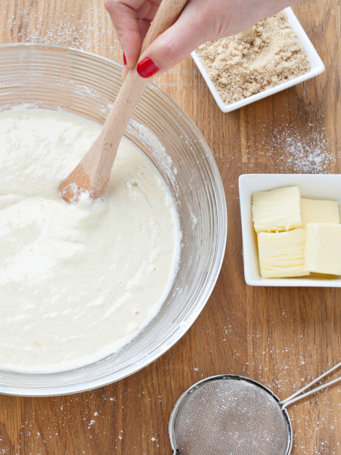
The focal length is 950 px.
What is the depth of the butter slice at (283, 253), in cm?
67.3
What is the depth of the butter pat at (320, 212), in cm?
68.6
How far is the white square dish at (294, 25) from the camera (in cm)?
69.1
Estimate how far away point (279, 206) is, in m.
0.68
